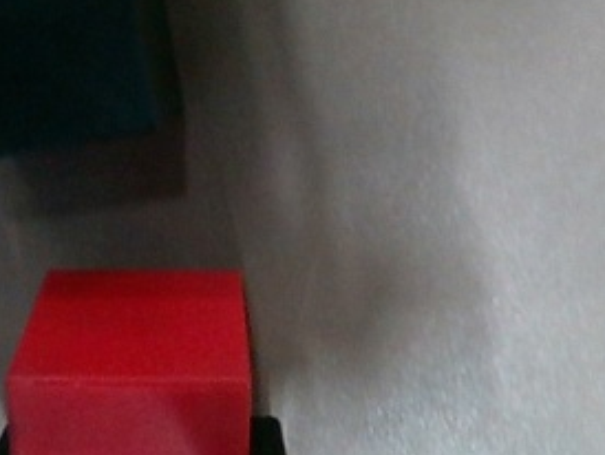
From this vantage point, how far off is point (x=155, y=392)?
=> 12.1 centimeters from the camera.
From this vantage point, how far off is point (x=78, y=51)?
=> 11.9 centimeters from the camera.
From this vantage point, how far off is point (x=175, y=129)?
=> 15.4 centimeters from the camera.
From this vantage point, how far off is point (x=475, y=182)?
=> 15.7 centimeters from the camera.
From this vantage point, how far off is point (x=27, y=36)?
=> 11.8 centimeters from the camera.
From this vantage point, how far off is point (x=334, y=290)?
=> 16.1 centimeters from the camera.
